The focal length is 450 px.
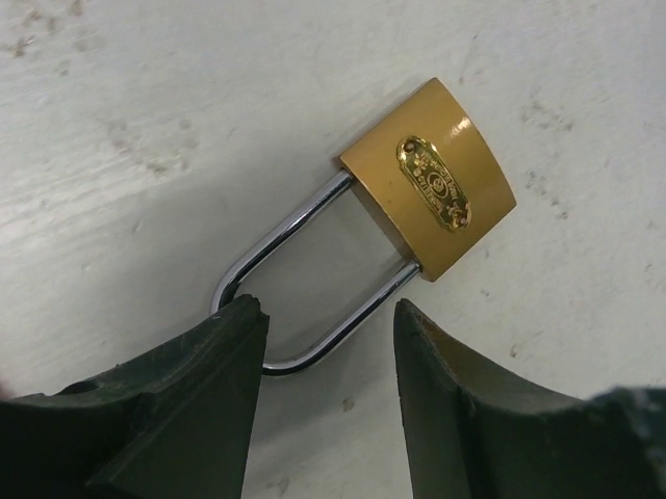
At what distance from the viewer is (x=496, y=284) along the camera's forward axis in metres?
0.19

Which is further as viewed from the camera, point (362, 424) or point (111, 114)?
point (362, 424)

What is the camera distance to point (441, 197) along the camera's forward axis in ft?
0.49

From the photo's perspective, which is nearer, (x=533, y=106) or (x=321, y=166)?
(x=321, y=166)

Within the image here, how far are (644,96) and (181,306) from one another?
8.74 inches

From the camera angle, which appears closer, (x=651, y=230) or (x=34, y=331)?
(x=34, y=331)

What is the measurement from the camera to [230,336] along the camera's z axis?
108mm

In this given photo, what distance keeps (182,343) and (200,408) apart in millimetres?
18

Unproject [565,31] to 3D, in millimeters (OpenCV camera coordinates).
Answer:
(98, -92, 188)

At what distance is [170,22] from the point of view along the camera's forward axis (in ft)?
0.45

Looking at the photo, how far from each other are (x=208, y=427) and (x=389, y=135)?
103mm

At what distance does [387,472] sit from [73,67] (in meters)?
0.18

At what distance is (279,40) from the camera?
5.88 inches

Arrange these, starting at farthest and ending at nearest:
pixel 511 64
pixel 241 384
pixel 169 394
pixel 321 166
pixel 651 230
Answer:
1. pixel 651 230
2. pixel 511 64
3. pixel 321 166
4. pixel 241 384
5. pixel 169 394

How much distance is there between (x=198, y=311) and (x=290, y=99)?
0.08m

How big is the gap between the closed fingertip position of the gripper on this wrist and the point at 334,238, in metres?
0.03

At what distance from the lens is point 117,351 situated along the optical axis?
0.14m

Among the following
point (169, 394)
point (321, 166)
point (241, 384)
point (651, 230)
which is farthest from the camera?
point (651, 230)

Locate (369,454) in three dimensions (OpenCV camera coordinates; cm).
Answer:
(1.4, 8.0, 17.3)

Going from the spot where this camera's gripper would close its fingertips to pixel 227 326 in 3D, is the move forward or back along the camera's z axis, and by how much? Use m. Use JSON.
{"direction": "back", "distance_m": 0.037}

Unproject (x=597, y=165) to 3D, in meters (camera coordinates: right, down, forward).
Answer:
(0.119, -0.038, 0.200)

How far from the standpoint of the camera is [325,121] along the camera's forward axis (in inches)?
6.17

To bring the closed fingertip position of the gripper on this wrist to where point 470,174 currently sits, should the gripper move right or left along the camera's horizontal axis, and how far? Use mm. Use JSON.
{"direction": "right", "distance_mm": 49}

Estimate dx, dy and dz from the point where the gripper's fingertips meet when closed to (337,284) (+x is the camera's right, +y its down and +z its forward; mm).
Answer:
(4, -6, 14)

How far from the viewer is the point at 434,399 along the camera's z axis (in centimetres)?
7.8

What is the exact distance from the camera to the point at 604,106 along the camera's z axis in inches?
7.80
